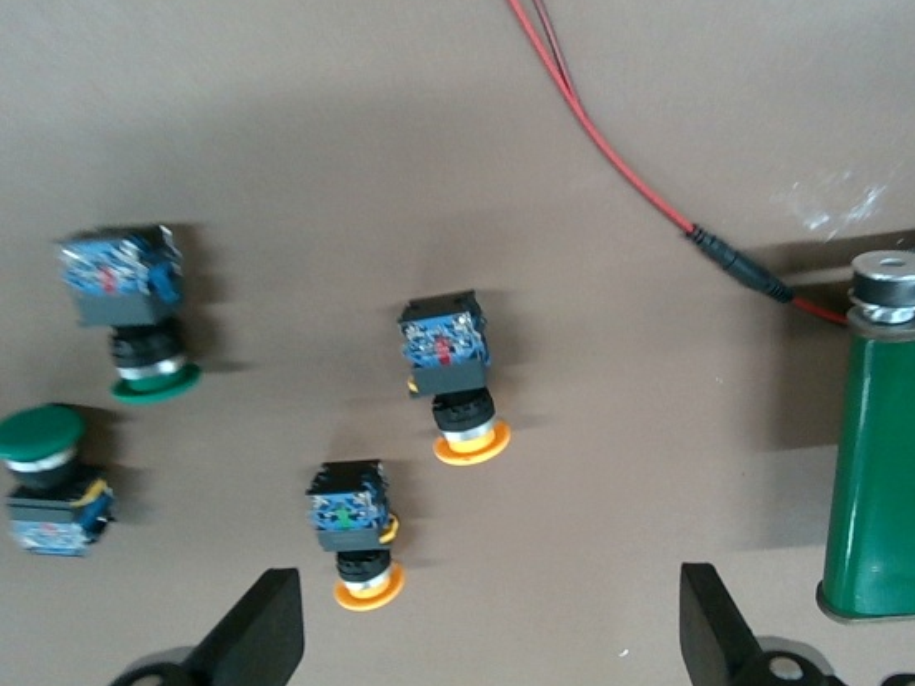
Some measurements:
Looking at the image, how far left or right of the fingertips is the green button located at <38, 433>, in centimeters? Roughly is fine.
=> 24 left
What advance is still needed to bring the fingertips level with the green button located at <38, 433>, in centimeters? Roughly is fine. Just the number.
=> 15
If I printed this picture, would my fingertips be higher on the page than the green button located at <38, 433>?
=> no
